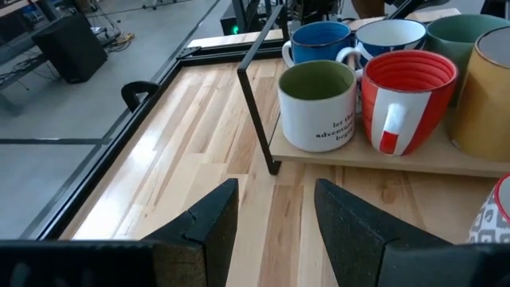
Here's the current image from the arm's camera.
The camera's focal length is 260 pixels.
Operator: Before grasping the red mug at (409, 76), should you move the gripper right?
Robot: Yes.
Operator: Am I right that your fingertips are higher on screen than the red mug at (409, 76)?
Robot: No.
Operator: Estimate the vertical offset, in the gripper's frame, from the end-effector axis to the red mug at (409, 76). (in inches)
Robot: Up 1.2 inches.
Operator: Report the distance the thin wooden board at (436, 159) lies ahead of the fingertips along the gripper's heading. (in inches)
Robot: 7.5 inches.
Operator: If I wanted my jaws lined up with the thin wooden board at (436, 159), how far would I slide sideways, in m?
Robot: Right 0.206 metres.
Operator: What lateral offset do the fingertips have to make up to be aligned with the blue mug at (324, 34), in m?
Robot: Right 0.092 metres.
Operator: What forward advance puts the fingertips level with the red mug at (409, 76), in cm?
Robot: 21.1 centimetres.
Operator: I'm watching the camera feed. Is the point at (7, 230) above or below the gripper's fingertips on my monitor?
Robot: Below.
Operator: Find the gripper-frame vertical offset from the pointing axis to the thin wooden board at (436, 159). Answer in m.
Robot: Down 0.065 metres.
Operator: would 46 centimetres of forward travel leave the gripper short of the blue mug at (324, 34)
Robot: No.
